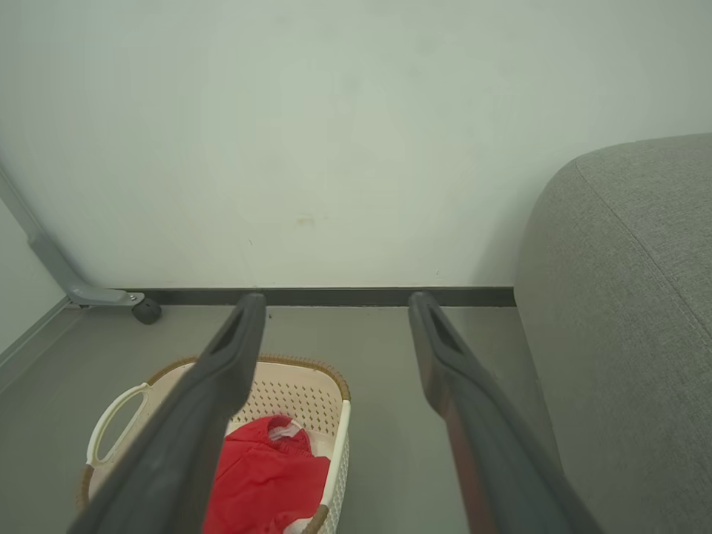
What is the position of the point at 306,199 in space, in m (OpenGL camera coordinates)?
(-0.086, 0.118, -0.645)

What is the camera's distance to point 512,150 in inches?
20.95

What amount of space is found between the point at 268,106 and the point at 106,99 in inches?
11.32

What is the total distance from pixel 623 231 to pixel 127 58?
0.693 metres

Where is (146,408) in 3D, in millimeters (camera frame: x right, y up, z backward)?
(-283, -190, -469)

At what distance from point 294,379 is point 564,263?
0.358 meters

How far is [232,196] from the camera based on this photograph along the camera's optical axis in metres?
0.671

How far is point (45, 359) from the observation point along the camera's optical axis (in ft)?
2.566

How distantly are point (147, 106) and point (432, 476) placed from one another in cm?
71.5

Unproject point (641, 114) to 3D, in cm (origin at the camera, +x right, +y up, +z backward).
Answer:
(36.5, 19.5, -46.9)

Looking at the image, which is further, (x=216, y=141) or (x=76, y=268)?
(x=76, y=268)

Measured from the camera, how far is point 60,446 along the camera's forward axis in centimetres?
58.8

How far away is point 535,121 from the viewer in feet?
1.650

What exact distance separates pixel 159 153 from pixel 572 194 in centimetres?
64.7

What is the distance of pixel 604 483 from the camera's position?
0.264m

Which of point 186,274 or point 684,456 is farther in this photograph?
point 186,274

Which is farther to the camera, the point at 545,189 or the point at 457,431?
the point at 545,189

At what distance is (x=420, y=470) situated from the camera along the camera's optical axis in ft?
1.554

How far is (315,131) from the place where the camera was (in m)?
0.574

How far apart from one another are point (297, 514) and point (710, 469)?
0.391 m

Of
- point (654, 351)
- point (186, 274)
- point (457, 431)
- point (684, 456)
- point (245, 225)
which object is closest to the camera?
point (457, 431)

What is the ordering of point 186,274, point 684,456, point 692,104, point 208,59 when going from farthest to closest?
point 186,274, point 208,59, point 692,104, point 684,456

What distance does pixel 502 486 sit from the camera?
0.185 feet
